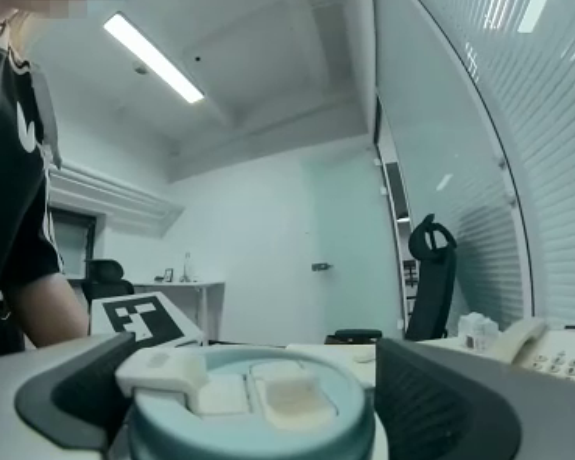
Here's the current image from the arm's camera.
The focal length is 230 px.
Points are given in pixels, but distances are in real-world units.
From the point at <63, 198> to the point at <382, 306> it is 3.6 meters.
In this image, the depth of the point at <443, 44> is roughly 0.6 meters.
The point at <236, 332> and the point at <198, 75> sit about 3.3 meters from each other.
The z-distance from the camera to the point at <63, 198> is 1.8 meters.
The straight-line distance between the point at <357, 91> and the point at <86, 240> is 4.0 meters.
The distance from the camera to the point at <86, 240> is 2.3 meters.
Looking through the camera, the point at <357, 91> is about 2.7 meters away.
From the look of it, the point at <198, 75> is 2.5 meters from the camera.
